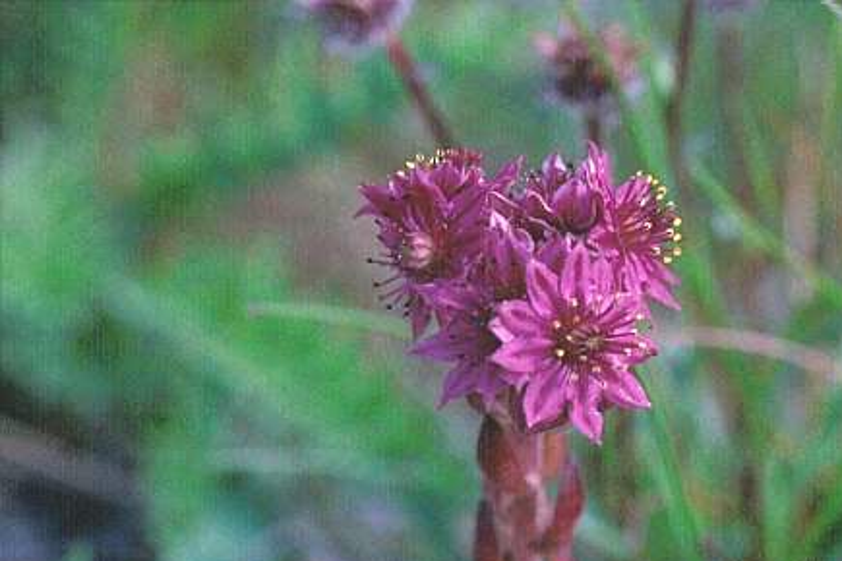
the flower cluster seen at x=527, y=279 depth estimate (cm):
23.9
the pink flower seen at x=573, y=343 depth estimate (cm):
23.9
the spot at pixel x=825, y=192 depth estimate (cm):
38.6
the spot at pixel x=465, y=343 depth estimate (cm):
24.3
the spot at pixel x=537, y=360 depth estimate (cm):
23.9
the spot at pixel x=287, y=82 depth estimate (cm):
37.6
